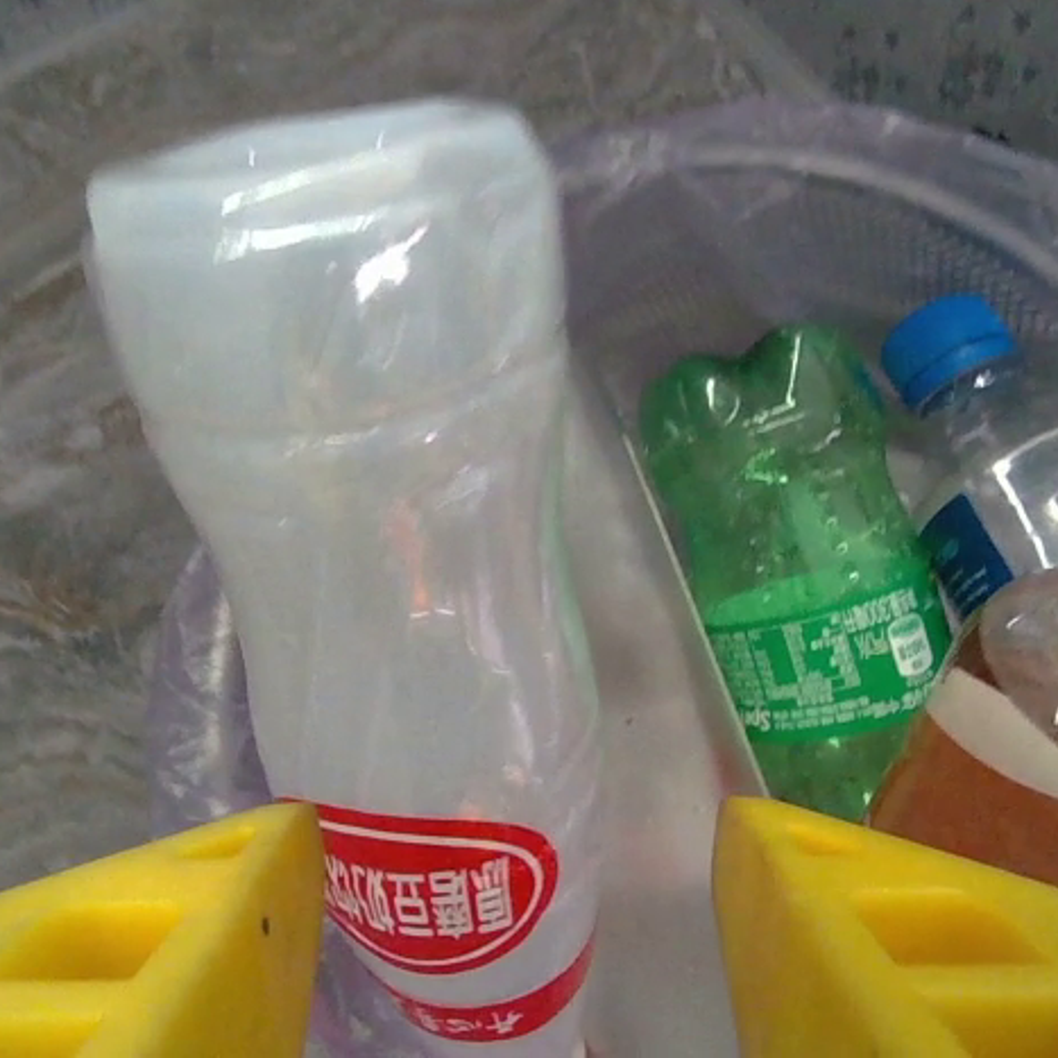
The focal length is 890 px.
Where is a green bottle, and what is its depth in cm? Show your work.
Pixel: (798, 583)
Opposite edges: (701, 614), (917, 537)
Apparent span = sqrt((917 - 701)^2 + (614 - 537)^2) = 229 px
Physical span ≈ 5.8 cm
Distance from the camera = focal length * physical span / apparent span = 890 * 5.8 / 229 = 22.5 cm
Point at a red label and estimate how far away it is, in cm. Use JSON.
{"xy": [433, 886], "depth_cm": 12.6}
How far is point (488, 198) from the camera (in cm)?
9.5
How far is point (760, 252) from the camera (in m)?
0.23
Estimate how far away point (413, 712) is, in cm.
11.6
